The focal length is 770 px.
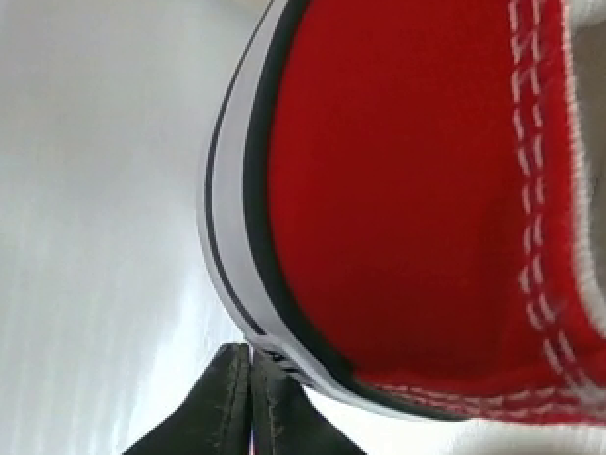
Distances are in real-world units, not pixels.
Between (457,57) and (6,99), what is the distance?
0.111m

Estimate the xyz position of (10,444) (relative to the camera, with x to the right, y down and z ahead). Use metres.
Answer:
(-0.065, 0.048, 0.163)

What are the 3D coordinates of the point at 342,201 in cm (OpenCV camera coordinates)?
(0.4, -0.3, 9.1)

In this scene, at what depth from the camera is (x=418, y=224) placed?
0.084 meters

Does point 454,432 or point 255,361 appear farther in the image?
point 454,432

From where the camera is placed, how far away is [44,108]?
162 mm

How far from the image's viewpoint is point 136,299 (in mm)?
170

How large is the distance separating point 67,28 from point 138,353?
0.073m

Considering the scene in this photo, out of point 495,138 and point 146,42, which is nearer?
point 495,138

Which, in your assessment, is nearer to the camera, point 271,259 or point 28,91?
point 271,259

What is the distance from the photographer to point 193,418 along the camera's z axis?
0.333 ft

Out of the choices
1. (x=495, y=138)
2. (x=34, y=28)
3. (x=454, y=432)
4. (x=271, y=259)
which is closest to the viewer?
(x=495, y=138)

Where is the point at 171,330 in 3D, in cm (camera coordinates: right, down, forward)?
(-3.0, 2.4, 17.3)

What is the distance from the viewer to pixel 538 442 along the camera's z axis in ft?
0.669

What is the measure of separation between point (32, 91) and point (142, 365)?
6.5cm

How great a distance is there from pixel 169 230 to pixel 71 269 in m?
0.023

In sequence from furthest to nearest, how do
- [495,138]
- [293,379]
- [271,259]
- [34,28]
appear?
[34,28] > [293,379] > [271,259] > [495,138]

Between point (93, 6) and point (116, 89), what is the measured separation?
0.059 ft

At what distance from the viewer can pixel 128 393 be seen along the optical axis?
171mm

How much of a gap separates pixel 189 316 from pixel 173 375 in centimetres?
1.4

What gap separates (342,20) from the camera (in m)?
0.093

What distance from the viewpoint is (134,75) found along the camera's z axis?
16.7cm

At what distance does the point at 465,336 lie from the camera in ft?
0.260
